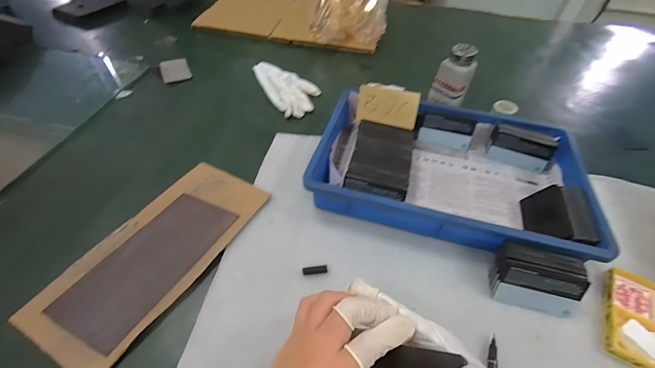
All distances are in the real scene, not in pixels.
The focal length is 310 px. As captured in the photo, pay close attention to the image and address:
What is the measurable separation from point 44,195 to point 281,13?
2.339 ft

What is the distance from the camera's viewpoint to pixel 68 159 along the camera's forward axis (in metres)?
0.45

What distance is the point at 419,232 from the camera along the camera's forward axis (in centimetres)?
40.9

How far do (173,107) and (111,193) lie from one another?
0.22 m

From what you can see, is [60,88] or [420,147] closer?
[420,147]

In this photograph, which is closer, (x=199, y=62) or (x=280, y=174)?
(x=280, y=174)

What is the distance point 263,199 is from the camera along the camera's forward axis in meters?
0.45

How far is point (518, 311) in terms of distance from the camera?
0.36 metres

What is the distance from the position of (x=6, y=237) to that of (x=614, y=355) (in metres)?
0.71

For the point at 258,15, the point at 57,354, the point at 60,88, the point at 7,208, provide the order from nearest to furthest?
the point at 57,354 < the point at 7,208 < the point at 60,88 < the point at 258,15

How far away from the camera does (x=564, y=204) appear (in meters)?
0.39

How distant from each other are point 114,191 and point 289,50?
1.714 ft

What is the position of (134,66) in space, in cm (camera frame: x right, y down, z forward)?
(-41.0, -25.0, 65.8)

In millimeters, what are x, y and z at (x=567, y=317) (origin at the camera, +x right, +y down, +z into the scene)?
(273, 152, 353)

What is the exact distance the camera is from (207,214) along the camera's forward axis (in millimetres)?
422

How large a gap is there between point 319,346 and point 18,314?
334mm

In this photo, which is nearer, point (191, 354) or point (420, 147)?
point (191, 354)

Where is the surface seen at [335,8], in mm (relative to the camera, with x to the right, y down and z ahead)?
(19, -416, 734)

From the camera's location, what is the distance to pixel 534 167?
493mm

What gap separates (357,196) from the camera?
0.40 m

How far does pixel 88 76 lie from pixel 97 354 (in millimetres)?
607

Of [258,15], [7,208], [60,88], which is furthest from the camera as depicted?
[258,15]

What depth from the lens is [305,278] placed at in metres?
0.37
